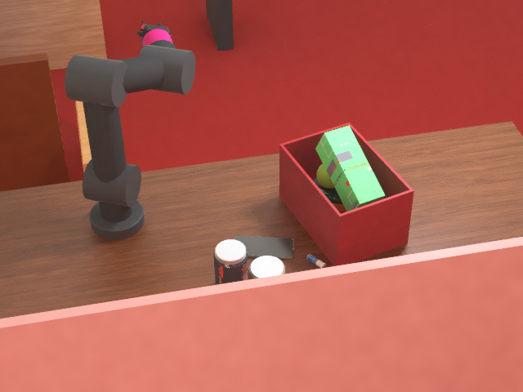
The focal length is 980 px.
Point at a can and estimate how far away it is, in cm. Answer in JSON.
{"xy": [265, 267], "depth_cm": 230.6}
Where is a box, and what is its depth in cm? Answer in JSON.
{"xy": [349, 168], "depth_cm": 229.9}
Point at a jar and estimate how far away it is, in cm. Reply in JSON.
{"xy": [230, 262], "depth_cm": 220.5}
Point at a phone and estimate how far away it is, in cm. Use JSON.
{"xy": [267, 247], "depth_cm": 239.7}
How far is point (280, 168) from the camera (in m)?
2.483
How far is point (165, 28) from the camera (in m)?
2.419
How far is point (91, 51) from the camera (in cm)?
435.1
